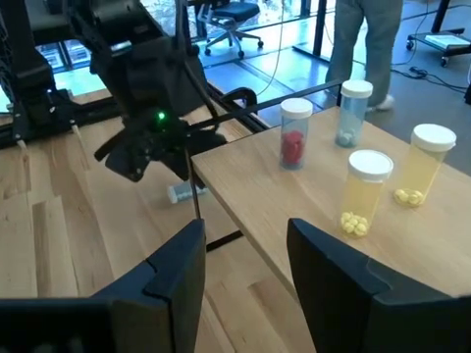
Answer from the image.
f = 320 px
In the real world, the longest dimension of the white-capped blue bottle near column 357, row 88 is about 2.6 in.
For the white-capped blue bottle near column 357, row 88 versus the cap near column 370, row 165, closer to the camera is the cap.
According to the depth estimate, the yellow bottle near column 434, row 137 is 8.6 in from the camera.
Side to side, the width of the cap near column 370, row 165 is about 1.0 in.
